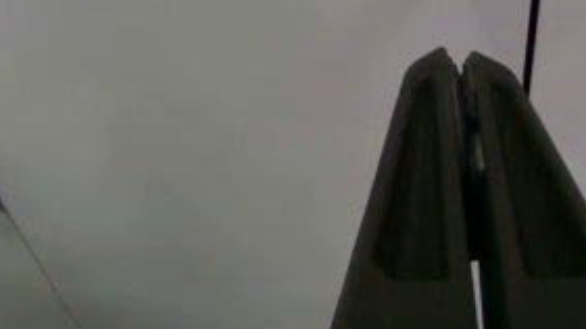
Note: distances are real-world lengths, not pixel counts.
[request] Checking: how far is point column 188, row 259 from point column 194, row 155?
[reply] Best guess: 4.7 in.
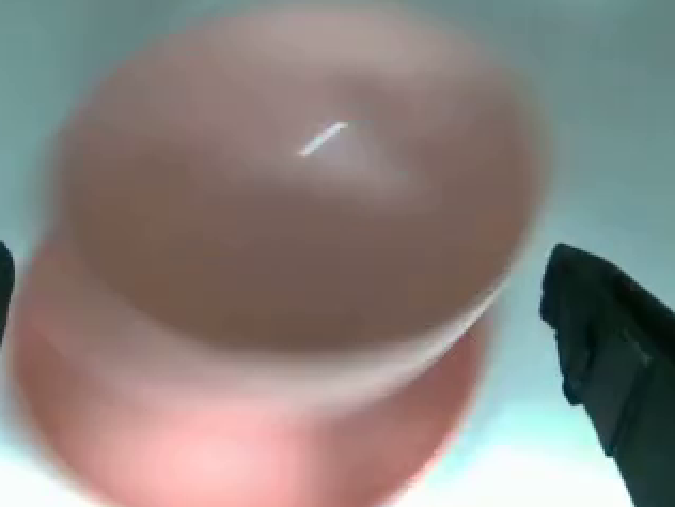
[request] Checking: how far is point column 88, row 356 from point column 75, row 78?
[reply] Best guess: 5.2 in.
